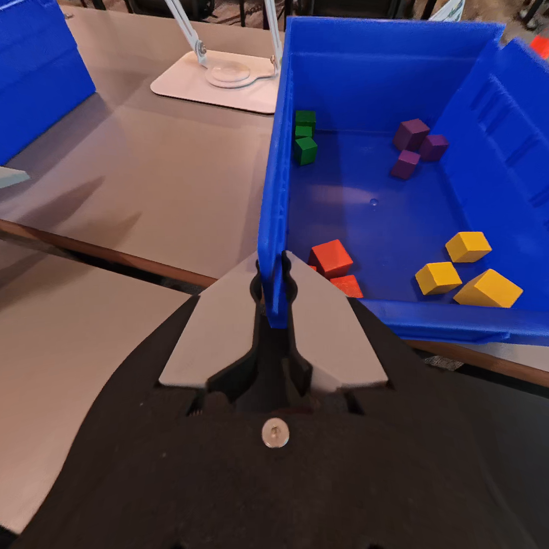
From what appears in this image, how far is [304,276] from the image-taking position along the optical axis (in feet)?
0.35

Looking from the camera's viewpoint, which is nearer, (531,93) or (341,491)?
(341,491)

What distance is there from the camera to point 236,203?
250 millimetres

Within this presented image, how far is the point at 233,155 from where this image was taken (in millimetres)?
288

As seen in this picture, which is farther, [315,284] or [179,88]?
[179,88]

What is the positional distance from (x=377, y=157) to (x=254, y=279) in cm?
26.6

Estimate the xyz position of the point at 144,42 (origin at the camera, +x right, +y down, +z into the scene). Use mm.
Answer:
(-257, -457, 454)

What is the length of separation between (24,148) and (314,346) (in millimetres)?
436

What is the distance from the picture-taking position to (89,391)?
16.2 cm

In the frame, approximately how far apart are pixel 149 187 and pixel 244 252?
143 mm

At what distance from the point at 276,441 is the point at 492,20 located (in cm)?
467.6

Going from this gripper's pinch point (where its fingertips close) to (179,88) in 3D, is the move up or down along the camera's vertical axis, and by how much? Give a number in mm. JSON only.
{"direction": "up", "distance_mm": 276}

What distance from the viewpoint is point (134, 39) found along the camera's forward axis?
0.46 metres

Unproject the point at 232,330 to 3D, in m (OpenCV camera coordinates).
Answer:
(-0.014, 0.019, 0.080)

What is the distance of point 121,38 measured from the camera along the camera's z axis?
462 mm

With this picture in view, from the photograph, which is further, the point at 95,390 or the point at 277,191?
the point at 95,390

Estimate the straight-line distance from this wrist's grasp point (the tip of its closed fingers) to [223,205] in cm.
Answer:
12.6

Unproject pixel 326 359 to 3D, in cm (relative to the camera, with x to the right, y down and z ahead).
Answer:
(1.6, 2.6, 7.0)

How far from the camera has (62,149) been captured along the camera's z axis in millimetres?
292

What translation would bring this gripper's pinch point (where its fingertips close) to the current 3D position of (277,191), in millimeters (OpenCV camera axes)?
(2, -33, -21)

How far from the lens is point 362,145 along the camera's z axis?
29.3cm

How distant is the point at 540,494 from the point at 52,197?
18.46 inches

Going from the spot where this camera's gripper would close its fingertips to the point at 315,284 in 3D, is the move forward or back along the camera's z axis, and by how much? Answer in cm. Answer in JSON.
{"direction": "back", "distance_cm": 5.0}

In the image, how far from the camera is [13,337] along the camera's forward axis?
0.18m

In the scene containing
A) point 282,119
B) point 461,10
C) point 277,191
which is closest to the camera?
point 277,191

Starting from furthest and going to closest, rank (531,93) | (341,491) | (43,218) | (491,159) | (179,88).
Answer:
(179,88)
(43,218)
(491,159)
(531,93)
(341,491)

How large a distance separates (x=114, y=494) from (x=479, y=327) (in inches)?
6.49
